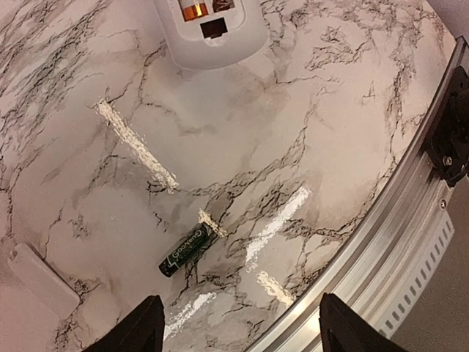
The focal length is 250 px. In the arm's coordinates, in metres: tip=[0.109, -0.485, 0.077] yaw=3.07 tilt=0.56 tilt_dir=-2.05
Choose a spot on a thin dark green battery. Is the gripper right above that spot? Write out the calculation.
Thin dark green battery: pixel (193, 243)
Going straight down, the gripper lands at: (218, 270)
Error right in the image ≈ -0.017 m
Error up in the image ≈ 0.021 m
Image right, in the arm's axes = (cos(yaw), sin(yaw)) = (cos(3.07), sin(3.07)) = (-0.997, 0.072)
Image up, in the arm's axes = (-sin(yaw), cos(yaw)) = (-0.072, -0.997)
Move = error right × image right + error up × image up = -0.017 × (-0.997, 0.072) + 0.021 × (-0.072, -0.997) = (0.015, -0.022) m
Target = tip + move = (0.109, -0.485) + (0.015, -0.022) = (0.124, -0.507) m
Distance to move = √(0.015² + (-0.022)²) = 0.027 m
Lined up (within 0.02 m)? 0.027 ≥ 0.02, so no
